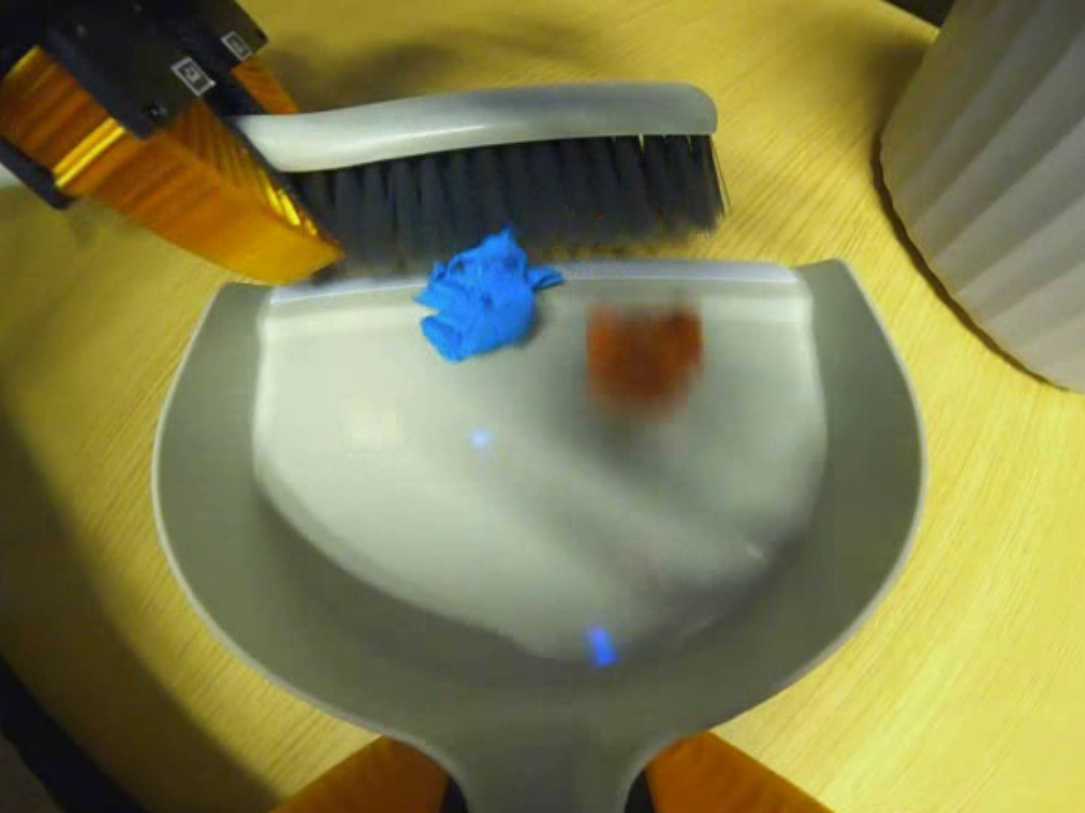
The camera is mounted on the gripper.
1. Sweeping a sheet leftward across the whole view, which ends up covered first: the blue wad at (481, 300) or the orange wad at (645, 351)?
The orange wad.
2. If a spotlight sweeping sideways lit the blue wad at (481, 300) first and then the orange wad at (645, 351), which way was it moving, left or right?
Right.
